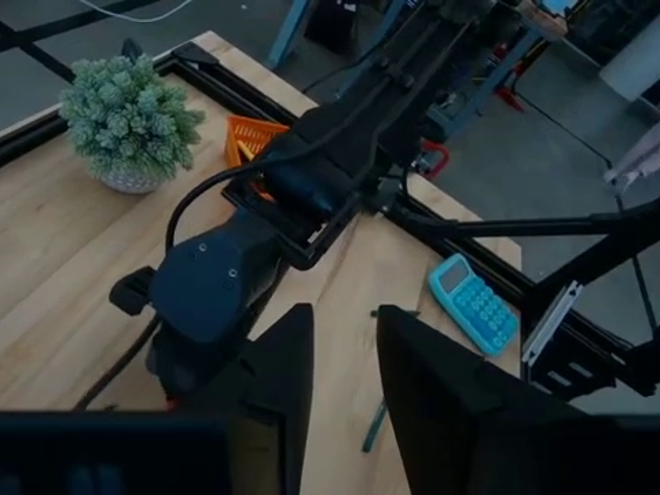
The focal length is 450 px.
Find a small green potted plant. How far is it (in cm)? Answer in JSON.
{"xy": [124, 112], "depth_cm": 45.7}
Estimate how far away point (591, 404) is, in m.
2.176
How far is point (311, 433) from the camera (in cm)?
47.5
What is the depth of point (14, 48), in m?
1.779
